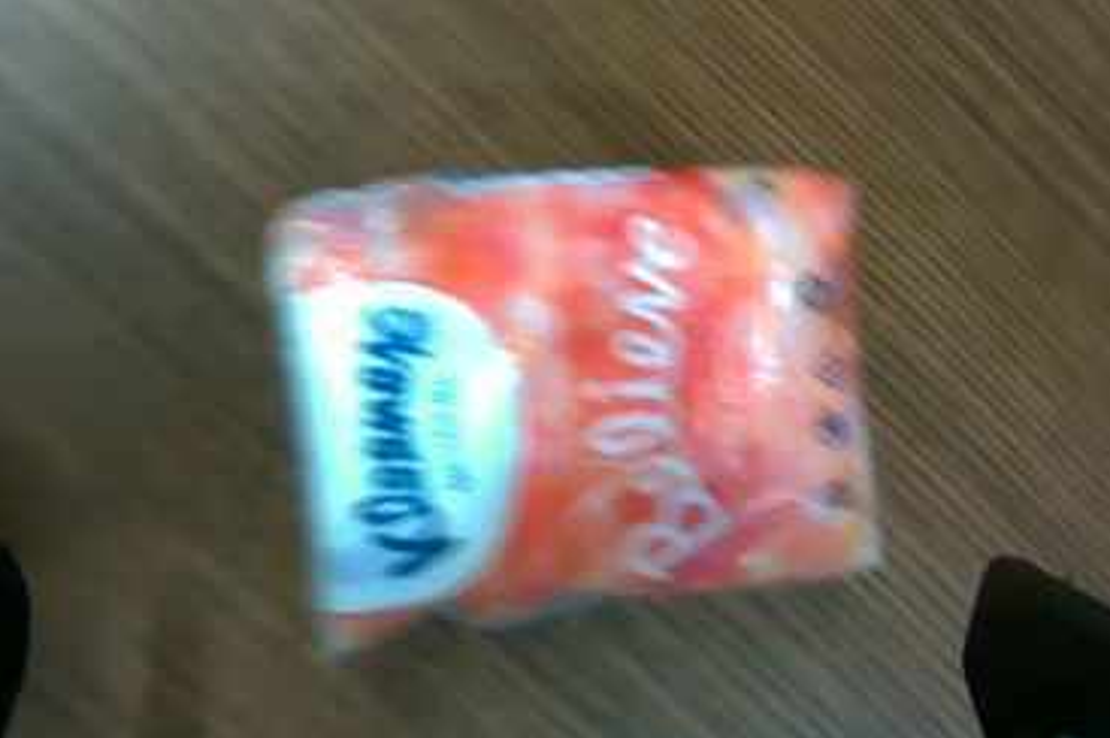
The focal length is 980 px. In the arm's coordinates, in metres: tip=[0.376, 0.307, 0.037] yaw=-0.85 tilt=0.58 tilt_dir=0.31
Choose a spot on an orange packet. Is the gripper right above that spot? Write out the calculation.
Orange packet: at (567, 394)
Where the gripper would land: (460, 566)
Error right in the image ≈ 0.012 m
Error up in the image ≈ 0.019 m
Image right, in the arm's axes = (cos(yaw), sin(yaw)) = (cos(-0.85), sin(-0.85)) = (0.660, -0.751)
Image up, in the arm's axes = (-sin(yaw), cos(yaw)) = (0.751, 0.660)
Move = error right × image right + error up × image up = 0.012 × (0.660, -0.751) + 0.019 × (0.751, 0.660) = (0.022, 0.004) m
Goal = tip + move = (0.376, 0.307) + (0.022, 0.004) = (0.398, 0.311) m
Distance to move = √(0.022² + 0.004²) = 0.022 m
Lined up (within 0.02 m)? 0.022 ≥ 0.02, so no
